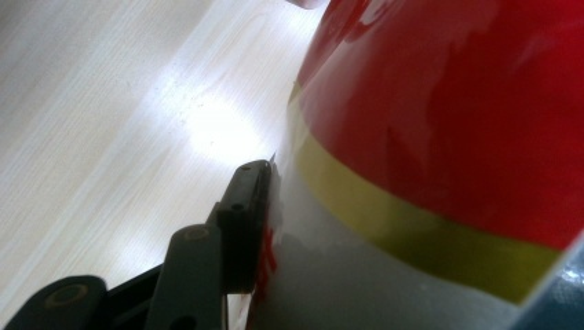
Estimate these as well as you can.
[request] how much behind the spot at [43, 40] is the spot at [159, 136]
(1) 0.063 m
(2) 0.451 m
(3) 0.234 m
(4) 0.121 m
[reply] 4
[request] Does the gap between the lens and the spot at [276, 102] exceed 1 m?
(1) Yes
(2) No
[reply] 2
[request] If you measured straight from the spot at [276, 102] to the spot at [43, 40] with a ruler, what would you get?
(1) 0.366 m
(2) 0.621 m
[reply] 1
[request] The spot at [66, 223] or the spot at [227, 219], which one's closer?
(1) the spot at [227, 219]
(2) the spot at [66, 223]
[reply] 1
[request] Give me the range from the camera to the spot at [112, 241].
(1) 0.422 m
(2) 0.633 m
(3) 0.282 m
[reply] 3
